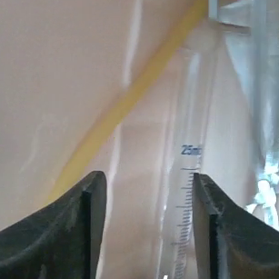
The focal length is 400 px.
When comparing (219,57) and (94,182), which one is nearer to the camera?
(94,182)

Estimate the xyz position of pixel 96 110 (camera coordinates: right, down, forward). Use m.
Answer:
(-0.018, -0.013, 0.174)

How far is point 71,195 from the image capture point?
12.4cm

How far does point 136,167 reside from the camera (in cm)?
21.1

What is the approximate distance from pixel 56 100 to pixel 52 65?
1.3 cm

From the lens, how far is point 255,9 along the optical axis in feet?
0.626

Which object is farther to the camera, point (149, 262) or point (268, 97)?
point (149, 262)

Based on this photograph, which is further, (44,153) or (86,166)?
(86,166)

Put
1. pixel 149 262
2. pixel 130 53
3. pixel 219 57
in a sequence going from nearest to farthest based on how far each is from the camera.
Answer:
1. pixel 130 53
2. pixel 219 57
3. pixel 149 262

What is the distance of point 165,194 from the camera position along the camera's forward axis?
9.27 inches

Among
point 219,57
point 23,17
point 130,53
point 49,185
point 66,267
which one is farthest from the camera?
point 219,57

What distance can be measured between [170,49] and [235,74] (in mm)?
36

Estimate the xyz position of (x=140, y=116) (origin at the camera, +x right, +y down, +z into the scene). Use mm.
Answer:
(1, -11, 200)

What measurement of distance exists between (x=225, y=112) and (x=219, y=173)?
0.034m

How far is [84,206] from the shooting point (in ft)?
0.431

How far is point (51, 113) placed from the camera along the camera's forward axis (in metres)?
0.154

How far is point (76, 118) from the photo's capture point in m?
0.165

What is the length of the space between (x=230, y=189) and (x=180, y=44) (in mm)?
82

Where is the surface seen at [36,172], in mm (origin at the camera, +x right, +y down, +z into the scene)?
(-39, 12, 153)

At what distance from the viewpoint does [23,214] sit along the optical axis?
0.501 feet

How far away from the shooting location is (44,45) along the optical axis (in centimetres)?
14.5

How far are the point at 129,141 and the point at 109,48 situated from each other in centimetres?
5.0

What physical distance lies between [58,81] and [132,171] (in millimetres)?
74
